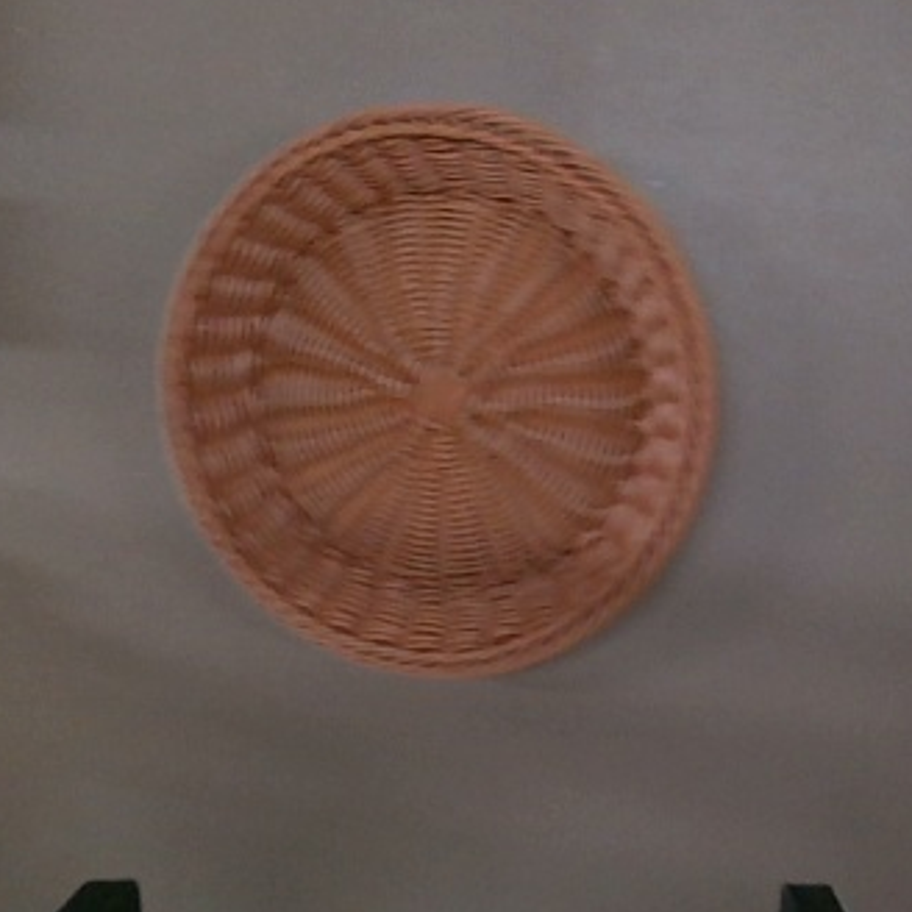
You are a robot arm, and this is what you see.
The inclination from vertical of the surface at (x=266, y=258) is 37 deg.
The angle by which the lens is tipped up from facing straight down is 14 deg.
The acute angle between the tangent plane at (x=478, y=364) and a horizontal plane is 1 deg.
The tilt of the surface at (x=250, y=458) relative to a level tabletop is 47 deg.
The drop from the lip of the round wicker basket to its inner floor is 46 mm.
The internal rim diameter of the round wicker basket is 276 mm.
